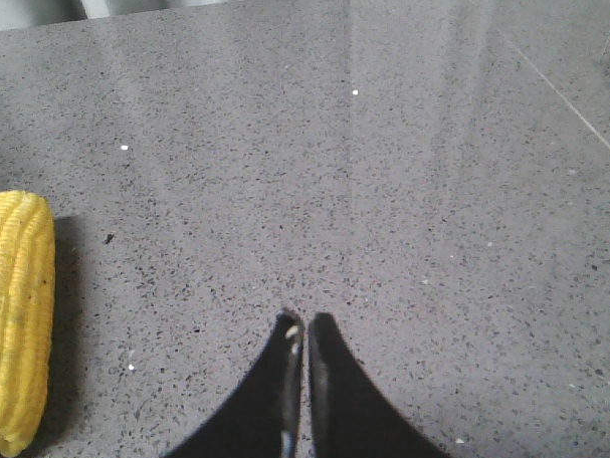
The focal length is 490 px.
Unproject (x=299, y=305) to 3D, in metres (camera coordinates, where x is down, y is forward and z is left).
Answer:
(0.044, 0.280, 0.003)

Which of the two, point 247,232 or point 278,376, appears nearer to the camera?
point 278,376

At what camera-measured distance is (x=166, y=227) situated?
32.8 cm

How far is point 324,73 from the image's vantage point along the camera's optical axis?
45.3cm

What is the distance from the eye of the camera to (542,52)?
45.8cm

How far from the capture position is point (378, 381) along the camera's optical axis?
248 mm

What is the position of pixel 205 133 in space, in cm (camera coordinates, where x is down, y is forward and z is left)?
(-7.8, 39.8, 8.1)

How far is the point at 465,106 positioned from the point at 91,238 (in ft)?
0.996

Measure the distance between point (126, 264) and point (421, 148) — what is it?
0.225m

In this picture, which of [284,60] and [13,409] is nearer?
[13,409]

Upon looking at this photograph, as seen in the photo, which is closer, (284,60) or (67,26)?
(284,60)

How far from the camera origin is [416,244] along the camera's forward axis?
1.005ft

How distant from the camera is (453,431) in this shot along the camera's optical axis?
23.0 cm

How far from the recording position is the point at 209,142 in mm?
389

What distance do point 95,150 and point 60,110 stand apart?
75 millimetres

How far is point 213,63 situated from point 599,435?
1.373ft

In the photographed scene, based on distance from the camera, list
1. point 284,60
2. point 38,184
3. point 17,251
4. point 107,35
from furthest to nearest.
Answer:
point 107,35, point 284,60, point 38,184, point 17,251

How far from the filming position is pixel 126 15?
0.558 metres

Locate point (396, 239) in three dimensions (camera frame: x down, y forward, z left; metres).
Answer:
(0.007, 0.310, -0.058)

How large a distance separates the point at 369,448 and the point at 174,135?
36.7 centimetres

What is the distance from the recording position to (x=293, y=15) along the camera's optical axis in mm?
540

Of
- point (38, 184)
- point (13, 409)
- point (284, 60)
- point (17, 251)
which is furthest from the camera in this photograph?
point (284, 60)

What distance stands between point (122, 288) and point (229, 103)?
0.199m
